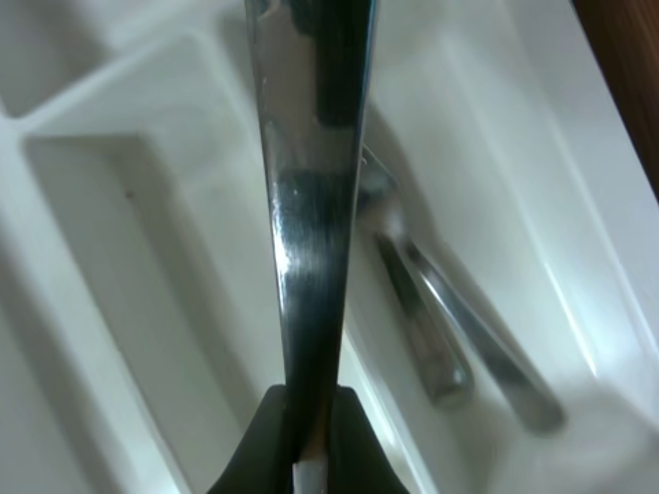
**Question:** Report the depth value at the point at (648, 279).
Options: 316 mm | 168 mm | 89 mm | 594 mm
**Answer:** 168 mm

**Question:** Report the depth value at the point at (475, 373).
Options: 226 mm | 508 mm | 339 mm
**Answer:** 226 mm

**Question:** Report the depth value at the point at (334, 254).
Options: 68 mm | 146 mm
**Answer:** 68 mm

**Question:** Report the depth value at the point at (91, 78).
Options: 189 mm | 93 mm
**Answer:** 189 mm

**Question:** Report the depth value at the point at (105, 203).
Options: 122 mm | 221 mm
**Answer:** 221 mm

**Question:** Report the depth value at the point at (617, 120).
Options: 164 mm | 80 mm
**Answer:** 164 mm

